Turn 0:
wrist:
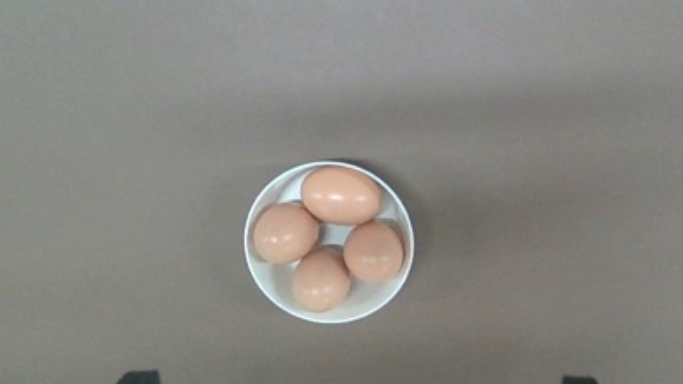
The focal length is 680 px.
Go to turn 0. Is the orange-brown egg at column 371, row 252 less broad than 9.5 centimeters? yes
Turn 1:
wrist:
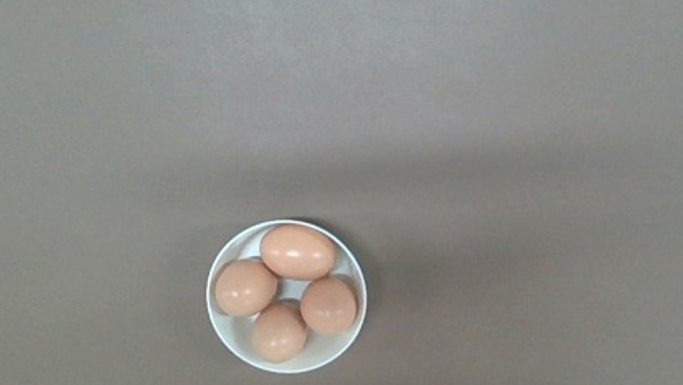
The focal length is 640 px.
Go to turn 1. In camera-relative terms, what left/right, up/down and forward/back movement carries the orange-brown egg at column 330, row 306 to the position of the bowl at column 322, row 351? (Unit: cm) left: 0.7, down: 3.6, forward: 1.4
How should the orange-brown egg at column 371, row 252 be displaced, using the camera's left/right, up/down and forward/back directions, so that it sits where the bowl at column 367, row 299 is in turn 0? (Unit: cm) left: 0.3, down: 3.6, forward: 1.4
